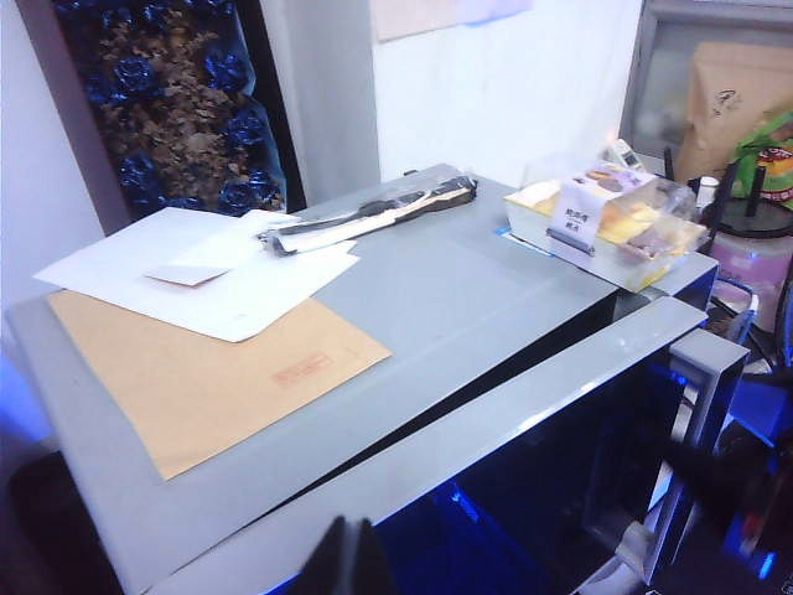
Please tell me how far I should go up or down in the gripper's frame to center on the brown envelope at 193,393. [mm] 128 millimeters down.
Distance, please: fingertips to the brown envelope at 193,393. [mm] Roughly 261 millimeters.
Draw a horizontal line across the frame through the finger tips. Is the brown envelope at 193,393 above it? Yes.
